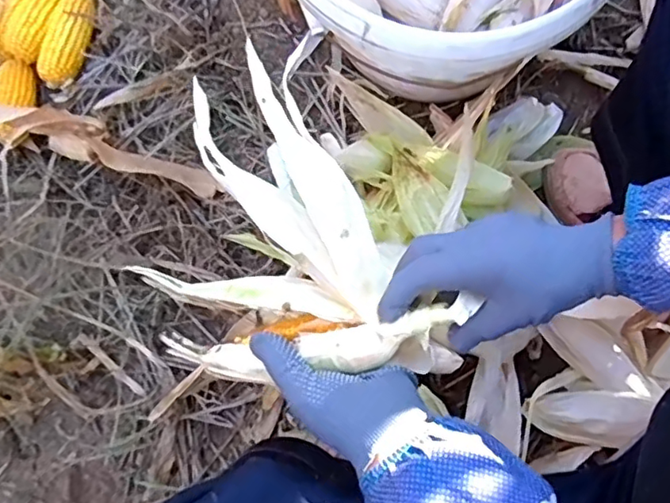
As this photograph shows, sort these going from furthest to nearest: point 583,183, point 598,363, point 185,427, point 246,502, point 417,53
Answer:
point 185,427 > point 583,183 > point 598,363 > point 417,53 > point 246,502

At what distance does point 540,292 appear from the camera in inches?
13.85

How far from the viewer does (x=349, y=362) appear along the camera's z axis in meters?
0.409

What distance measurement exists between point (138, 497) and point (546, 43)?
72.5cm

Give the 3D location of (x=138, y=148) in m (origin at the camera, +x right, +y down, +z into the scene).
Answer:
(-0.258, -0.141, 0.831)

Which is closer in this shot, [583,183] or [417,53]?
[417,53]

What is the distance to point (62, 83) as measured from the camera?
2.853ft

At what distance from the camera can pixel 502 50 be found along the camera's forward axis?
0.408 m

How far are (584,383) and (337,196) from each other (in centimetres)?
39.7

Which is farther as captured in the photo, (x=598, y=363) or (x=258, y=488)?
(x=598, y=363)

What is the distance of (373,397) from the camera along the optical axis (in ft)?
1.264

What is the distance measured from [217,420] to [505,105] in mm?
550

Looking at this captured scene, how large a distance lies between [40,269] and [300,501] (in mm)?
582

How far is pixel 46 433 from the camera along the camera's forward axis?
844mm

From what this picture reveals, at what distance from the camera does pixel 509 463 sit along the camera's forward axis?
335mm

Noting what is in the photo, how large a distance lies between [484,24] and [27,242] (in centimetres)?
64.7

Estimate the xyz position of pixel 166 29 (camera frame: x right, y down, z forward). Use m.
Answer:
(-0.213, -0.290, 0.784)

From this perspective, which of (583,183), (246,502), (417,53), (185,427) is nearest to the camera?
(246,502)

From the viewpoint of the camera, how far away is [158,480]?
799 millimetres

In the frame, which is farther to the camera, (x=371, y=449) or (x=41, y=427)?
(x=41, y=427)

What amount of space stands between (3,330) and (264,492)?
0.599 meters

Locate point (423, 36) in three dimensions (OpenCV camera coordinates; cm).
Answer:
(6.4, -15.3, 40.0)

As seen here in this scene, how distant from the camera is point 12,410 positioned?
0.819 meters
